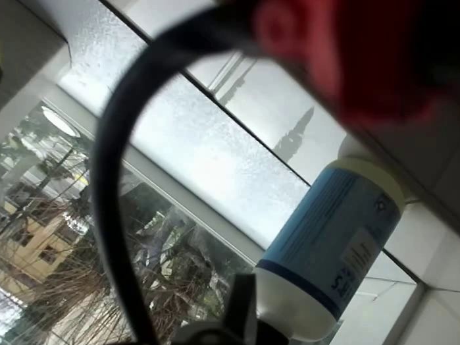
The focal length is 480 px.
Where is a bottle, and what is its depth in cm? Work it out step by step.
Pixel: (328, 250)
Edges: (281, 228), (360, 282)
Size in the image = √((360 - 281)² + (282 - 228)²) = 96 px
True size ≈ 6.3 cm
Depth = focal length × true size / size in the image = 480 × 6.3 / 96 = 31.5 cm
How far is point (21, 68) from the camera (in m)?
0.443
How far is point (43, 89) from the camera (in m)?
0.487
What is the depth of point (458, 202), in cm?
34.9
